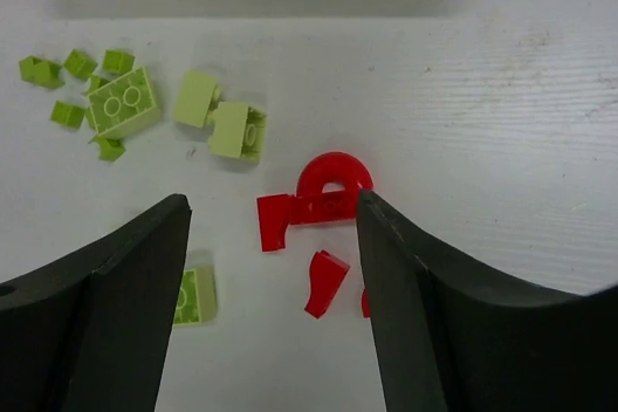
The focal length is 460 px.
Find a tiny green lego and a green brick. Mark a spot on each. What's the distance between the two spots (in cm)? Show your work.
Tiny green lego: at (237, 138), depth ≈ 26.3 cm
Green brick: at (196, 303), depth ≈ 26.6 cm
Difference across the image ≈ 9.8 cm
Depth difference = 26.6 - 26.3 = 0.3 cm
Total distance = √(difference across the image² + depth difference²) = √(9.8² + 0.3²) = 9.8 cm
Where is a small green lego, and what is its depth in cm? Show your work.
Location: (198, 98)
Edge pixels: (190, 124), (206, 74)
Span in pixels = √((206 - 190)² + (124 - 74)²) = 52 px
Physical span ≈ 3.2 cm
Depth = focal length × physical span / span in pixels = 460 × 3.2 / 52 = 28.3 cm
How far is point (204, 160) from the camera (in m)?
0.302
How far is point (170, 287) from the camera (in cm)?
12.5
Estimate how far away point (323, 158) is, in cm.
26.9
